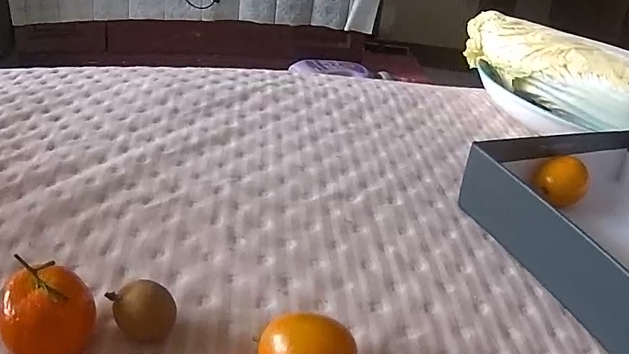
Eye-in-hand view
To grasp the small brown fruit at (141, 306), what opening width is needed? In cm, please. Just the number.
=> 2.5
